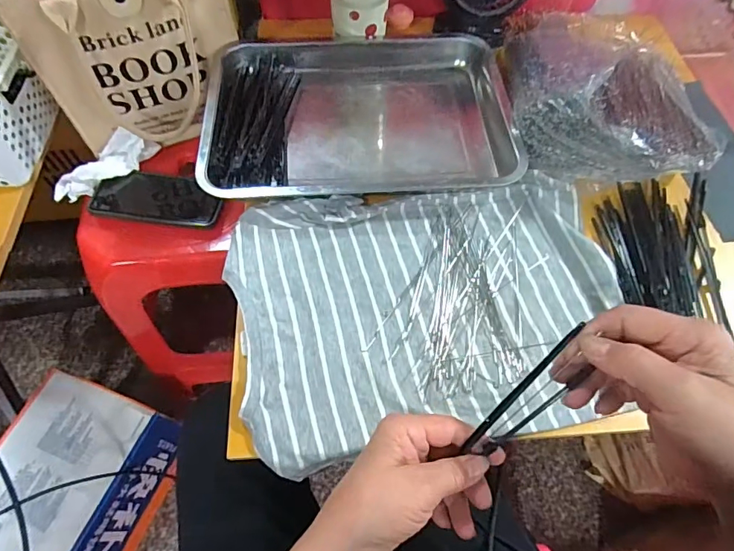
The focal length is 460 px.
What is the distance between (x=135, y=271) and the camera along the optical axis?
1.980 ft

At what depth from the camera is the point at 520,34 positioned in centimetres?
58.5

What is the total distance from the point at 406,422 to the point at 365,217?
0.238m

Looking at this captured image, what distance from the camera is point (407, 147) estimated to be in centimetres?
55.0

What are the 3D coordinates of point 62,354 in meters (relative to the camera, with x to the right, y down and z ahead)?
(-0.648, 0.169, 0.980)

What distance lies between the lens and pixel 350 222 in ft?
1.600

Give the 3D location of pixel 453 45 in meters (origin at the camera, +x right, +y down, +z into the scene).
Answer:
(0.114, -0.301, 0.602)

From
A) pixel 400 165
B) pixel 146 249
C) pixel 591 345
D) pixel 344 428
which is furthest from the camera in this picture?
pixel 146 249

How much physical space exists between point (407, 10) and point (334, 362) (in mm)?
520

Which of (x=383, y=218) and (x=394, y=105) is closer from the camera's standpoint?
(x=383, y=218)

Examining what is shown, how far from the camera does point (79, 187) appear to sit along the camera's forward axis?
0.583 meters

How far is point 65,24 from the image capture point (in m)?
0.467

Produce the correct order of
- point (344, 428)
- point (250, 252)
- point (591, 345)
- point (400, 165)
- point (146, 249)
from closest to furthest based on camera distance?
1. point (591, 345)
2. point (344, 428)
3. point (250, 252)
4. point (400, 165)
5. point (146, 249)

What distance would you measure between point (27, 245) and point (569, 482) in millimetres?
1282

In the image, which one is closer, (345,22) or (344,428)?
(344,428)

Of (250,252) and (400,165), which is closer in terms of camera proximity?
(250,252)

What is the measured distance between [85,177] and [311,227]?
1.076 ft

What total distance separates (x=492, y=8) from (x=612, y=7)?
25.6 cm

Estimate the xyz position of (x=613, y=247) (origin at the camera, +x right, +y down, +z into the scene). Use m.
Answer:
(0.257, -0.029, 0.480)

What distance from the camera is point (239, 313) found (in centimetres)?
44.1

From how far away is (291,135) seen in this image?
55.0 cm

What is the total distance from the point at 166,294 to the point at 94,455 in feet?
1.301

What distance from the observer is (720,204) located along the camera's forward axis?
564 mm
